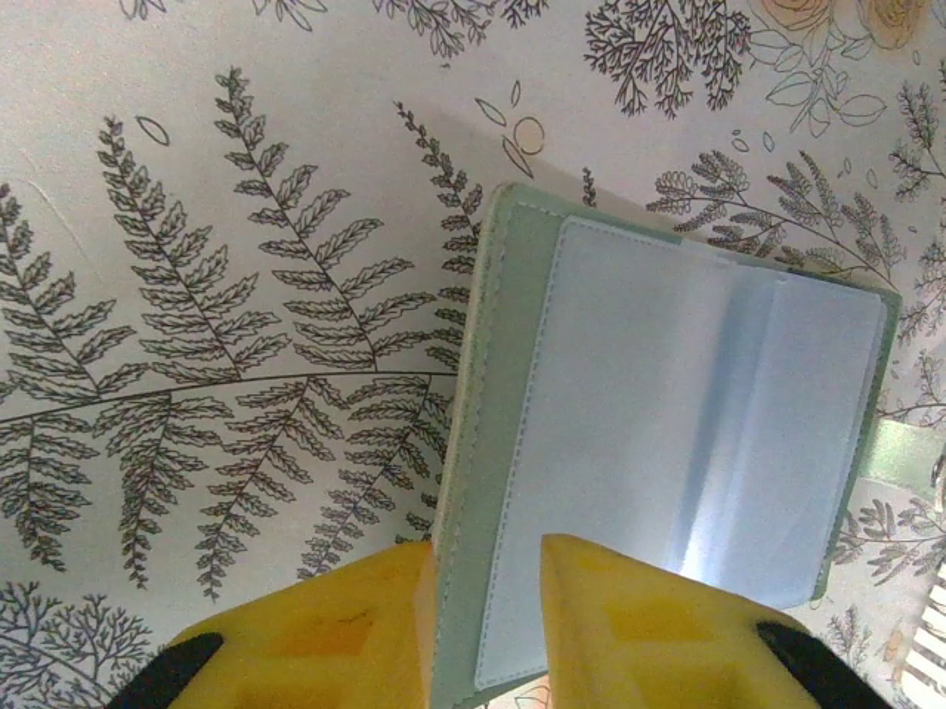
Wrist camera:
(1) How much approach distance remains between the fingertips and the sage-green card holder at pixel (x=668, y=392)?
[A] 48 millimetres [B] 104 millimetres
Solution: A
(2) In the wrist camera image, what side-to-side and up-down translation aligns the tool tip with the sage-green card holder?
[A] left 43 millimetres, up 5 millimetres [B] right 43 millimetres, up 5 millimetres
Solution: B
